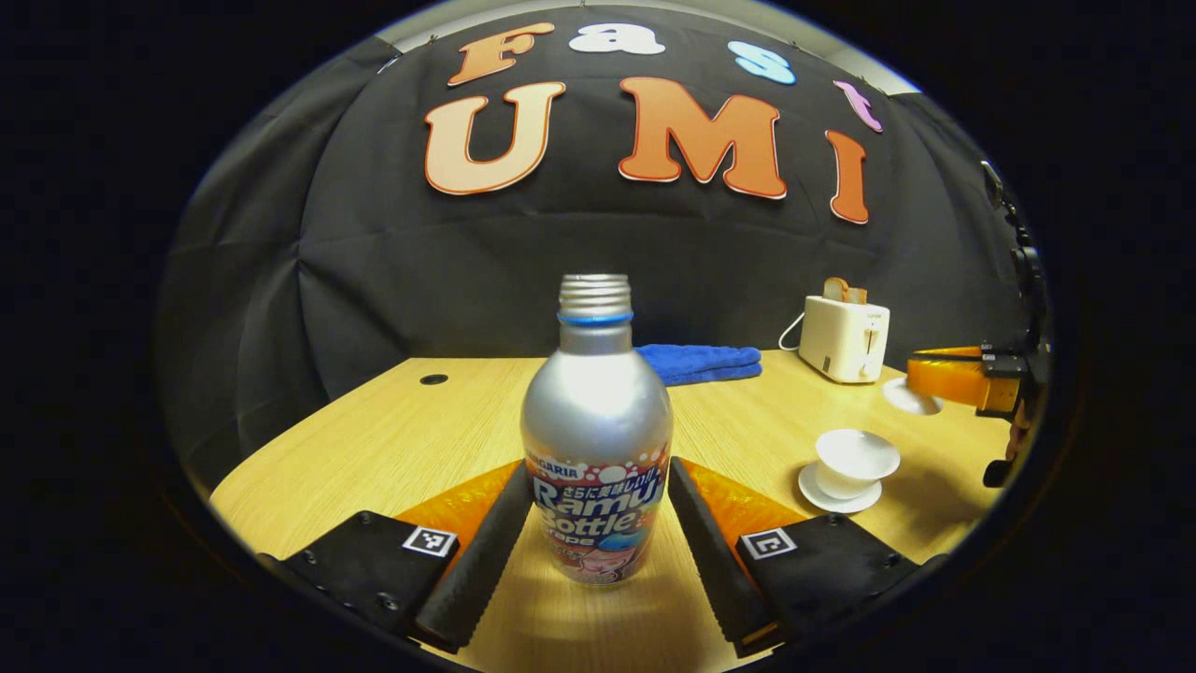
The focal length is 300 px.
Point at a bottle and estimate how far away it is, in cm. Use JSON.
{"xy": [595, 423], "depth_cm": 9.5}
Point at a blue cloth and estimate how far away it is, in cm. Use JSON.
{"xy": [683, 363], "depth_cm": 48.7}
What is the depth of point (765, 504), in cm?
9.1
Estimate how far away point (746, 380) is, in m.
0.461
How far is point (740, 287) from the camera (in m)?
0.551
